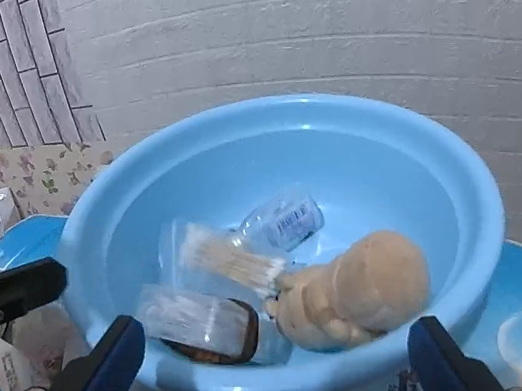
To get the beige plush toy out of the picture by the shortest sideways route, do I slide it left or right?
Right
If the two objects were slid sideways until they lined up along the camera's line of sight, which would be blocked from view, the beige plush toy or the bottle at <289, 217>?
The bottle
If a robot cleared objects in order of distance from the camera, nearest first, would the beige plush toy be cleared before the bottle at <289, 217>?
Yes
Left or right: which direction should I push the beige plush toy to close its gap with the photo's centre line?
Left
